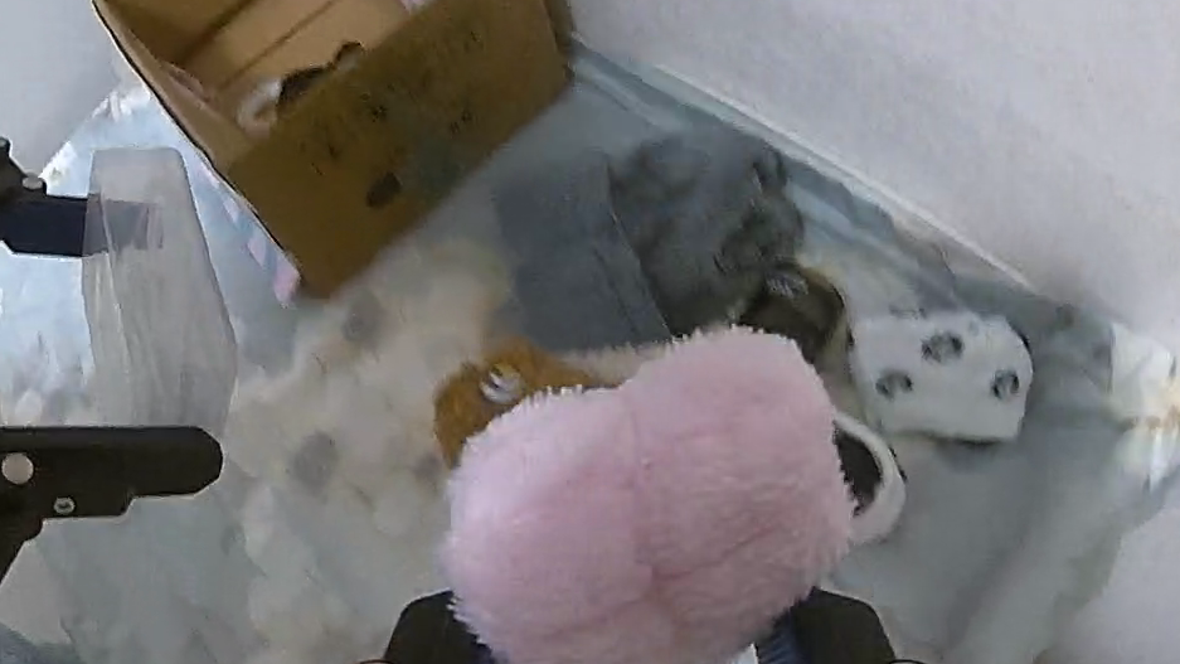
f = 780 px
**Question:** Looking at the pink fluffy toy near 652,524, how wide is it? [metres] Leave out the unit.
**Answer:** 0.051

